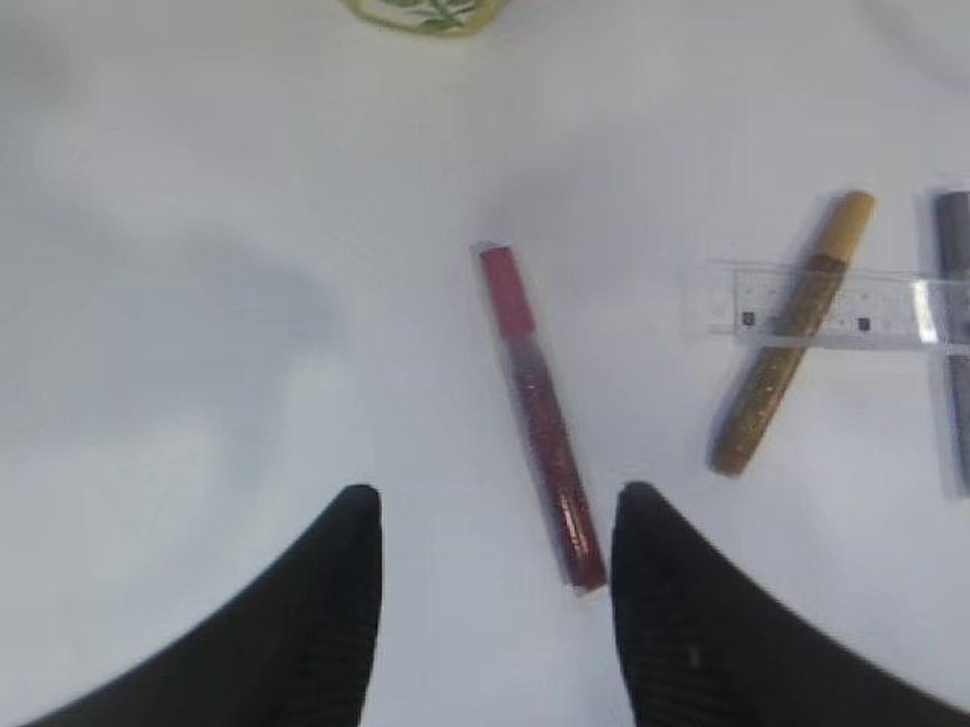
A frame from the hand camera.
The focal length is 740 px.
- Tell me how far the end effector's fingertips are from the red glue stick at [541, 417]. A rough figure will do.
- 15 centimetres
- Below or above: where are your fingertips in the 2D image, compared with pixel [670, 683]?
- above
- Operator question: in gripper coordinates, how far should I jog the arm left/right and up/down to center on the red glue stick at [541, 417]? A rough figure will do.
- 2 centimetres right; 5 centimetres down
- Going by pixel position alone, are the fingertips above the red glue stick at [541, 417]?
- no
